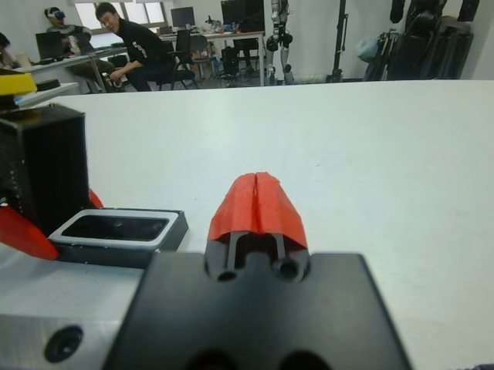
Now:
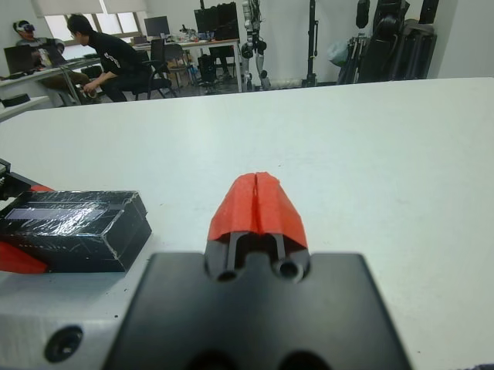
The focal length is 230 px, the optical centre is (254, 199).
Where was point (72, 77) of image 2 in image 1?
[99, 65]
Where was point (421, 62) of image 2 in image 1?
[455, 61]
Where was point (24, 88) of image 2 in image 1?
[53, 74]
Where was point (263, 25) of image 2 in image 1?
[290, 18]
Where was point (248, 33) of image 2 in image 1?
[275, 25]
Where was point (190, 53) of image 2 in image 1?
[214, 45]
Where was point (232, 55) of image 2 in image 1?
[256, 48]
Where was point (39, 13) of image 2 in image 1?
[70, 0]
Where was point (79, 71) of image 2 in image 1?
[106, 59]
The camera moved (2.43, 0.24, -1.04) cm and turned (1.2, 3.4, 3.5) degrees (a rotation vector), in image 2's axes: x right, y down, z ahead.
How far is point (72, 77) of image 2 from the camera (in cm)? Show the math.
Same point in image 1: (99, 65)
Lens distortion: small
Without the rotation = (99, 65) rotated by (-1.2, -3.4, -3.5) degrees = (72, 76)
Disparity in y = 76 - 77 = -1 px, too small to triangulate
Depth ≈ 273.0 cm
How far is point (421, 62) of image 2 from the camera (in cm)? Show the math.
Same point in image 1: (455, 61)
Lens distortion: too large to triangulate
Depth ≈ 211.7 cm
